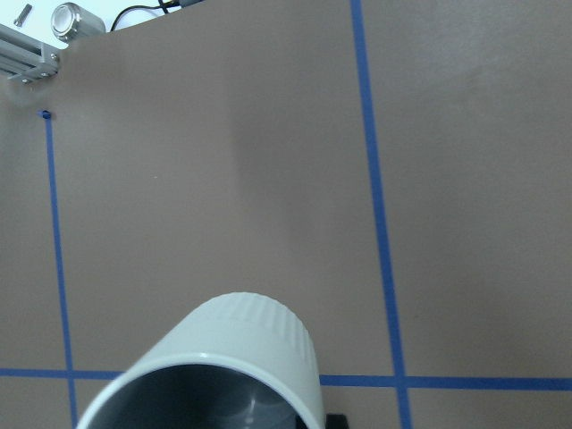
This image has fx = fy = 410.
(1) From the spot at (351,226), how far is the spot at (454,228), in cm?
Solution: About 8.9 cm.
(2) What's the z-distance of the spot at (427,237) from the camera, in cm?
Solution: It's 36.1 cm away.
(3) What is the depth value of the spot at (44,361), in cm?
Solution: Depth: 51.3 cm.
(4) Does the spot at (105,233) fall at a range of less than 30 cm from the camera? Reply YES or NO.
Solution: NO
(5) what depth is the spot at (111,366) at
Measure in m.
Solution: Its depth is about 0.476 m.
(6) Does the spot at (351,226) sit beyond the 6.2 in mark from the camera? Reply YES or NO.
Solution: YES
